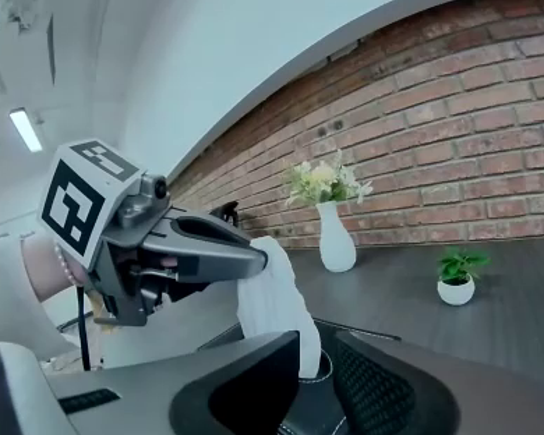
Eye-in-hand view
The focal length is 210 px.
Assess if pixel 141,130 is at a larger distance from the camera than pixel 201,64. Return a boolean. true
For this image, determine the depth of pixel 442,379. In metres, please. Depth: 0.039 m.
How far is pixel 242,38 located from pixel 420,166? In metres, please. 0.843 m
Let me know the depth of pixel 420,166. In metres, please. Approximately 0.498 m.
